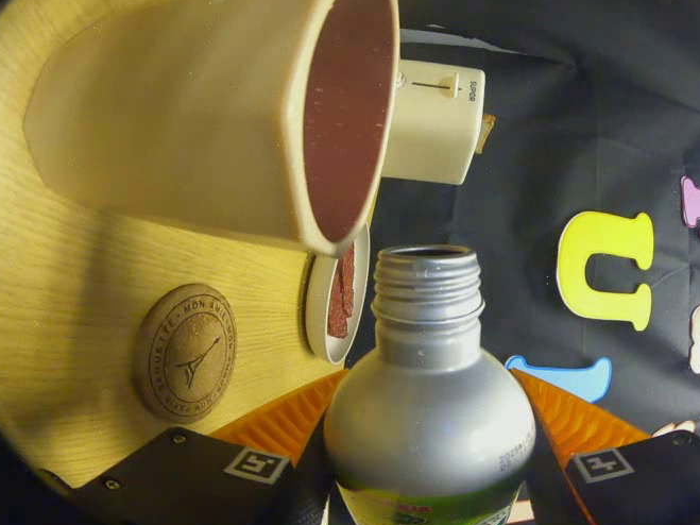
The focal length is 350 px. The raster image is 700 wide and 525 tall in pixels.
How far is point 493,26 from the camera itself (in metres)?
0.68

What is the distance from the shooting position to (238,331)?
21.9cm

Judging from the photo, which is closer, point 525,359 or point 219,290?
point 219,290

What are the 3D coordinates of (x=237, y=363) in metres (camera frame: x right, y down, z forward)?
(-0.079, 0.078, 0.219)

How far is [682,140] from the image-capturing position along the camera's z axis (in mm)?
661

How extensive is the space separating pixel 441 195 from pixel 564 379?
0.56 metres

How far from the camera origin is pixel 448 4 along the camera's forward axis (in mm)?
641

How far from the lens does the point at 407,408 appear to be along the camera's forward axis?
0.281 ft

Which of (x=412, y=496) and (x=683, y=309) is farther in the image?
(x=683, y=309)

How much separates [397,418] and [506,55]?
107.2 cm

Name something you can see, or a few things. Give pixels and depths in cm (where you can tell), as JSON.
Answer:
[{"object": "cream cup", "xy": [193, 119]}, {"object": "small white dish", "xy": [334, 294]}, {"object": "wooden table", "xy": [34, 289]}, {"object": "round cork coaster", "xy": [185, 353], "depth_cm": 16.1}, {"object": "silver bottle", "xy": [427, 395], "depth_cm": 8.6}]

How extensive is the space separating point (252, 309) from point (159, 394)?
103 millimetres

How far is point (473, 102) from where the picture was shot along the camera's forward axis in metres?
0.36

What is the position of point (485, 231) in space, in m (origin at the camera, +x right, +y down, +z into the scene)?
(0.287, -0.075, 0.698)

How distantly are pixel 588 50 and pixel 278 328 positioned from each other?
110.9cm

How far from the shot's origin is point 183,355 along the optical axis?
0.523 ft

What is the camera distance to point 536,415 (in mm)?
92

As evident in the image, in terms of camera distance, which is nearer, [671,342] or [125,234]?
[125,234]
